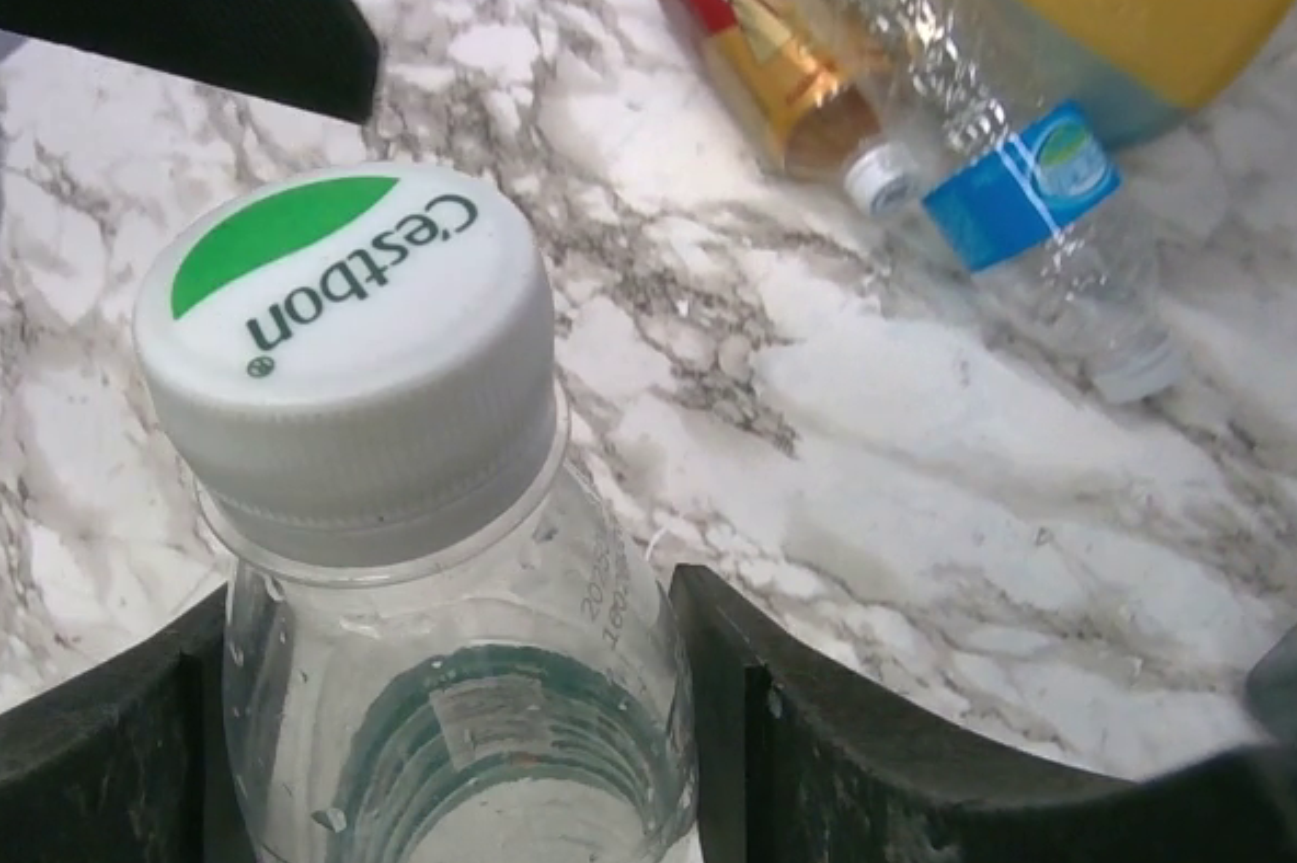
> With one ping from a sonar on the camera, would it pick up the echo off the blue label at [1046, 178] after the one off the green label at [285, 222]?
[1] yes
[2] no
1
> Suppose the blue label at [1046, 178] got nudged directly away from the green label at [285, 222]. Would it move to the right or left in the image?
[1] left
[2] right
2
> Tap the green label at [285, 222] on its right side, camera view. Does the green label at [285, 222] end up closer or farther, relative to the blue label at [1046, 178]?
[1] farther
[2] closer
1
